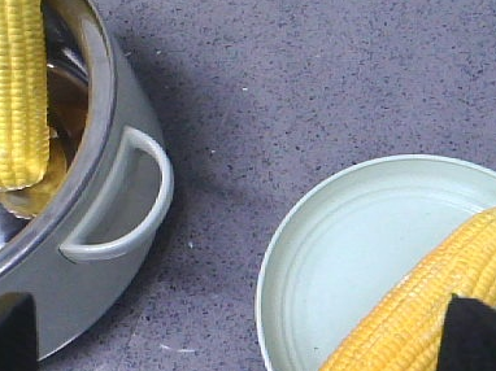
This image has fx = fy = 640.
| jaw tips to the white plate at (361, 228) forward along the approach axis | 27.1 centimetres |
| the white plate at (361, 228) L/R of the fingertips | right |
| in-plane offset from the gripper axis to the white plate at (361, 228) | right by 7.7 centimetres, then down by 10.4 centimetres |
